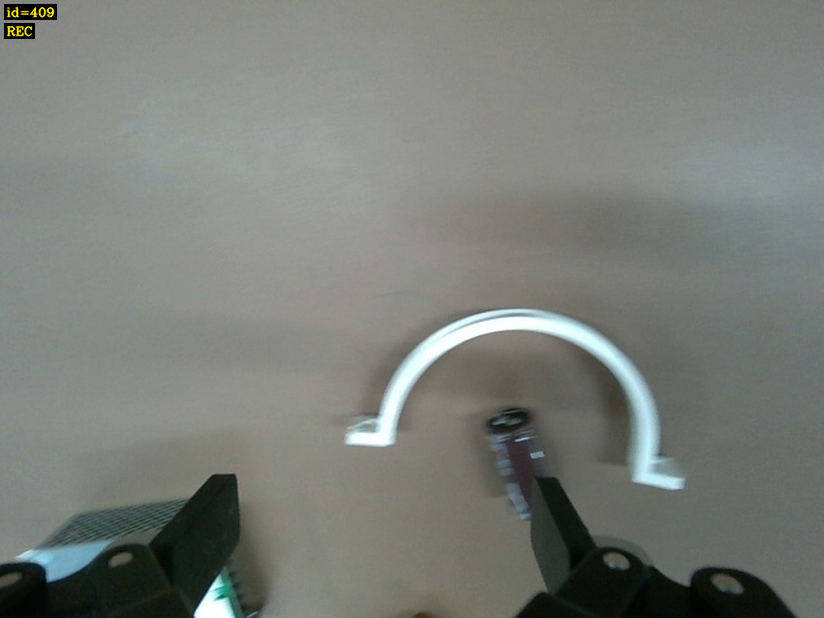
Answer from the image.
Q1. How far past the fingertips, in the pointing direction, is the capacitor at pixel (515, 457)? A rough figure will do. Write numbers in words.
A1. thirteen centimetres

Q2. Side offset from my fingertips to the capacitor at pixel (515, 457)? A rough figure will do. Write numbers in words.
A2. seven centimetres to the right

